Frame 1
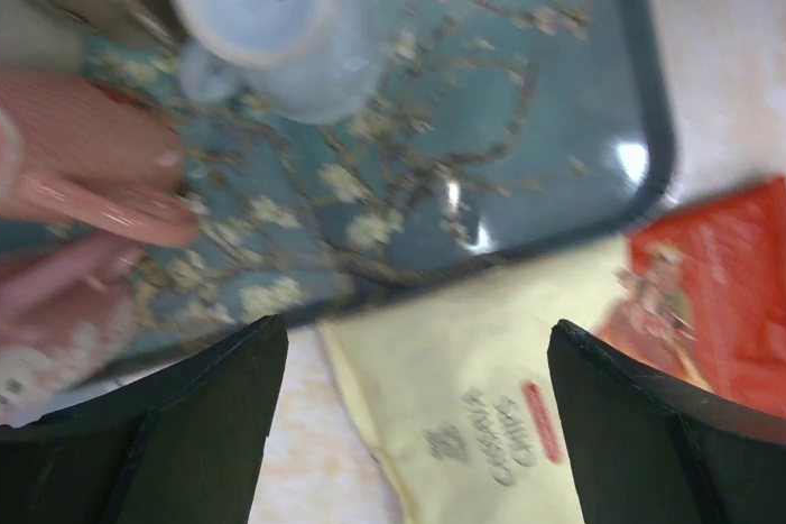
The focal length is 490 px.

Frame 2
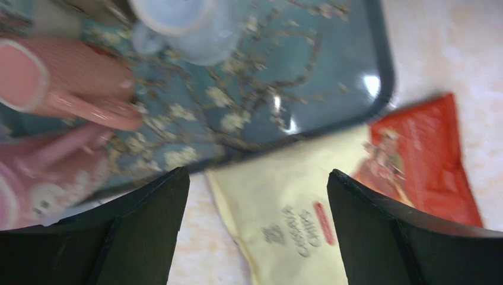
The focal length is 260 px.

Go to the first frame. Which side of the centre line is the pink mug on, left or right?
Left
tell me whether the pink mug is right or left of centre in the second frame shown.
Left
